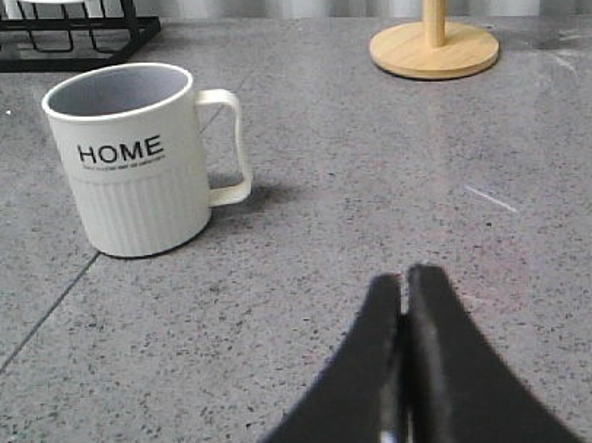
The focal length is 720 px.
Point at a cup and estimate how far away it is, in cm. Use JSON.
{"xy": [124, 118], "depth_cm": 38.8}
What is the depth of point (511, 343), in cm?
35.4
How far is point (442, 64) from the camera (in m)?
0.655
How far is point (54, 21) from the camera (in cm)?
81.9
